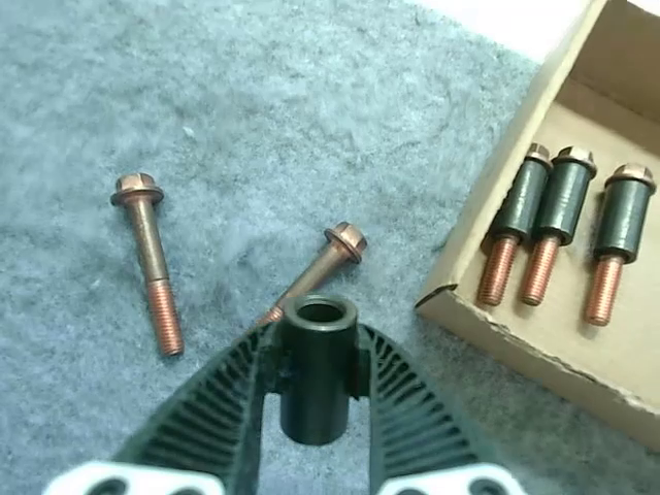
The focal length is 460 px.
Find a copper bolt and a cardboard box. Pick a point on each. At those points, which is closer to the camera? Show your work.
Copper bolt: pixel (505, 246), depth: about 19.9 cm
Cardboard box: pixel (592, 98), depth: about 23.8 cm
Depths: 19.9 < 23.8
Closer to the camera: copper bolt
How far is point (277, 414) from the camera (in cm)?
18.3
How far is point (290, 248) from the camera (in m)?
0.202
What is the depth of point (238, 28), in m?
0.232
